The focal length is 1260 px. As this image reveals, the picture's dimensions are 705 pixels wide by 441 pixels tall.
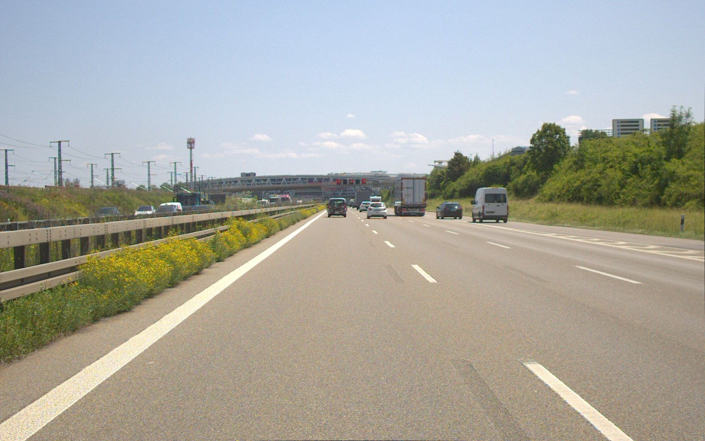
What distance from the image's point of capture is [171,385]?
10.0m

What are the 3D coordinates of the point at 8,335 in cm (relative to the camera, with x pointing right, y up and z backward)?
(-318, -111, -1174)

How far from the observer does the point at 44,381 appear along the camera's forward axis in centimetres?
1016

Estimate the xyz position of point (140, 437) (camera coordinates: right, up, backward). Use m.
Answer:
(-1.32, -1.38, -7.91)

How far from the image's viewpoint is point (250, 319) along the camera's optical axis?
1548 cm

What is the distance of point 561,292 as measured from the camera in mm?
19972

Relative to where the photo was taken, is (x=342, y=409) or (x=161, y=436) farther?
(x=342, y=409)

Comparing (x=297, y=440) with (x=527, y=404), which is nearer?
(x=297, y=440)

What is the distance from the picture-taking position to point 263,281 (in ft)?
73.6

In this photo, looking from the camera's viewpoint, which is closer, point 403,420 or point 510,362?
point 403,420

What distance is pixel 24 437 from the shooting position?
25.9 ft

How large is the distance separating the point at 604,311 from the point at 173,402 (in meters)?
9.01

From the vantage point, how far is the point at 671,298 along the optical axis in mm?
18930

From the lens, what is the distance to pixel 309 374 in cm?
1074

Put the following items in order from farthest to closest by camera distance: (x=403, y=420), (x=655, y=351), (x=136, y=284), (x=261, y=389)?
(x=136, y=284)
(x=655, y=351)
(x=261, y=389)
(x=403, y=420)

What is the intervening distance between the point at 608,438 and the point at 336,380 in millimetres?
3026

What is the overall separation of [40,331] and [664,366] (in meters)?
6.09

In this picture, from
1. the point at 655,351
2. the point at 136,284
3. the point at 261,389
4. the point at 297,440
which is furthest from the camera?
the point at 136,284

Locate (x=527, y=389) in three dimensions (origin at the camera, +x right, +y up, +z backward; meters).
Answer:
(1.40, -1.36, -9.94)

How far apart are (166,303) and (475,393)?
29.2 feet

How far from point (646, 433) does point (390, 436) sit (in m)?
1.66

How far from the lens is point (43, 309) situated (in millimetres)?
13474

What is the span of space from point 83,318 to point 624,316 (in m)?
6.82
